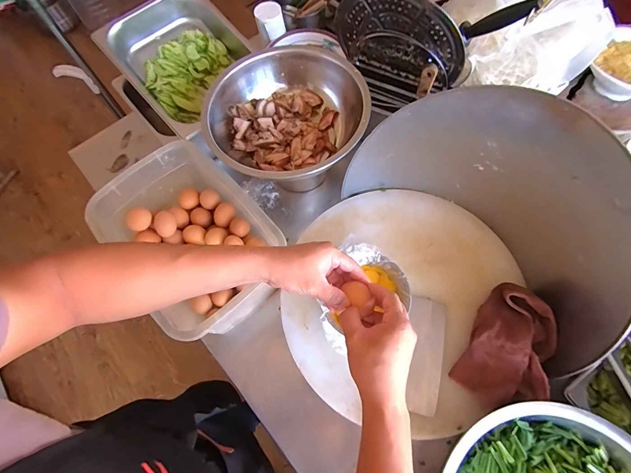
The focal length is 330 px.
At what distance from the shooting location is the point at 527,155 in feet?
1.668

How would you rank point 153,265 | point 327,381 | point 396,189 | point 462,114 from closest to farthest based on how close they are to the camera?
point 153,265 < point 462,114 < point 327,381 < point 396,189

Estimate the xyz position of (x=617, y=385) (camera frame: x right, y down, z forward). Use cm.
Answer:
(50.2, 24.7, 54.2)

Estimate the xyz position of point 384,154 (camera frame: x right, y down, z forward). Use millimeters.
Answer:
(136, -161, 640)

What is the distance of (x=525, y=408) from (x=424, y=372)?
15.2 centimetres

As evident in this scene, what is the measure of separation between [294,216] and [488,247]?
1.368 ft

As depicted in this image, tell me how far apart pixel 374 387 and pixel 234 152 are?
539 mm

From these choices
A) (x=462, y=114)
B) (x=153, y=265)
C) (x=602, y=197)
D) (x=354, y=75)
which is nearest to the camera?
(x=153, y=265)

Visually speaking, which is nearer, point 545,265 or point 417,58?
point 545,265

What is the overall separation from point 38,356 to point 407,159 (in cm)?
168.9

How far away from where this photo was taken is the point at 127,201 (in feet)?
2.035

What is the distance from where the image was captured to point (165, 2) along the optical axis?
2.472 feet

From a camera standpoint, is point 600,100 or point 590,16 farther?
point 600,100

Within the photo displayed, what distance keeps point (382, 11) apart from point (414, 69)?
0.475ft

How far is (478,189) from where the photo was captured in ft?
2.094

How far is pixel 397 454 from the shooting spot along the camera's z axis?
32.0 cm

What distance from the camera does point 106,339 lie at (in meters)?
1.412

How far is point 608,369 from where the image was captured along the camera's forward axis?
54.2cm

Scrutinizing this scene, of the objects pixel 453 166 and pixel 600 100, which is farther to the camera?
pixel 600 100

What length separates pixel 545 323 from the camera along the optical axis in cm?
55.3

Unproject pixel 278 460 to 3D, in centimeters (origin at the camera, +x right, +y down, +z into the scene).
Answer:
(-13.8, 84.4, 122.8)

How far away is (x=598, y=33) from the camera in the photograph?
586 mm

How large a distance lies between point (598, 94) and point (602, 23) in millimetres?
262
